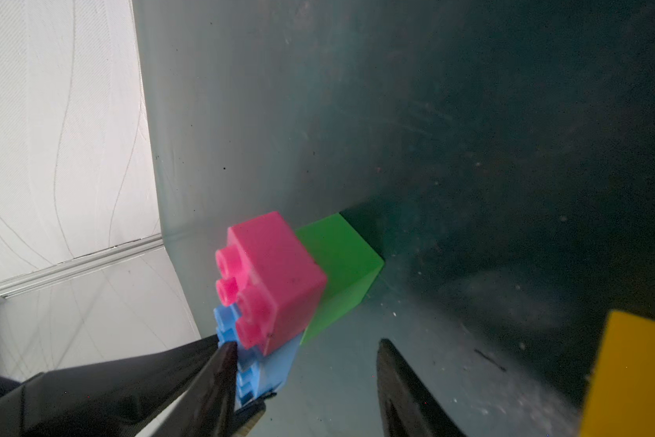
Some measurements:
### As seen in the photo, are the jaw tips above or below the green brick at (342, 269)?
Below.

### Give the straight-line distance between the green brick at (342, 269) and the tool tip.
3.4 centimeters.

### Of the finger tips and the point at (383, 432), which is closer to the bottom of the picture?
The point at (383, 432).

